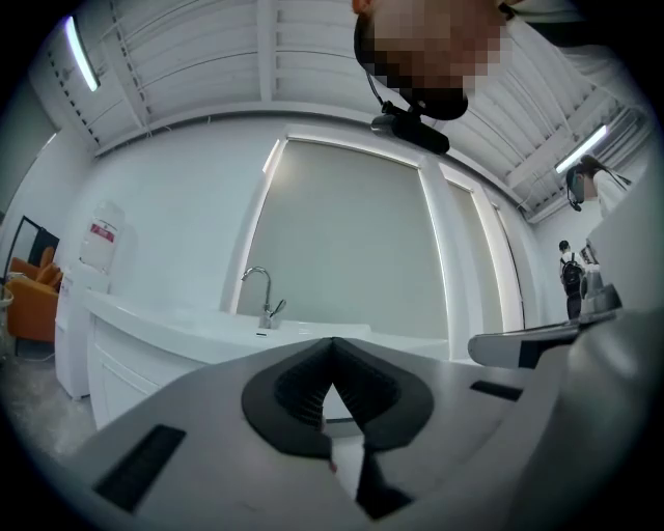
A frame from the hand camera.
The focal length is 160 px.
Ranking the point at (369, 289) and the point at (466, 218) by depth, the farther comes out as the point at (466, 218).
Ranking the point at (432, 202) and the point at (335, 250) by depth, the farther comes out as the point at (432, 202).
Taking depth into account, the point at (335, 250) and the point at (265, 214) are sixty centimetres apart.
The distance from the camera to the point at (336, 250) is one hundred nine centimetres.
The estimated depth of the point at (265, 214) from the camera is one hundred nine centimetres.
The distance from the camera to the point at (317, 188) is one hundred twenty-five centimetres.
